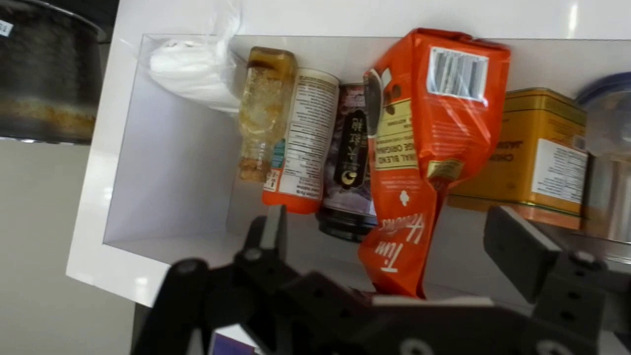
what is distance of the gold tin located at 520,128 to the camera around 0.308 m
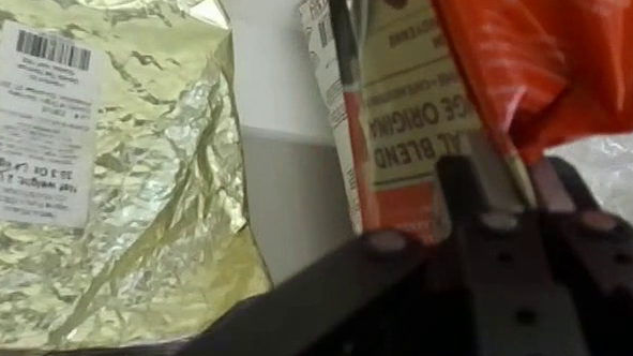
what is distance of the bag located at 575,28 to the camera around 0.148 m
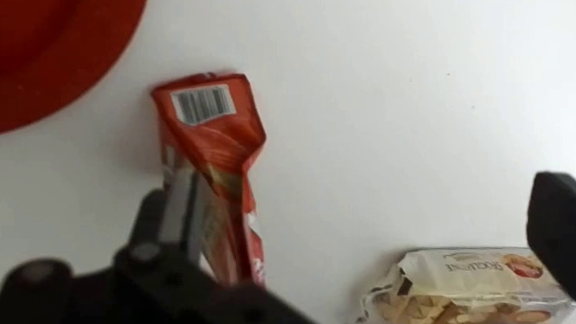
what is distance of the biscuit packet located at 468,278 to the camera around 0.627 m
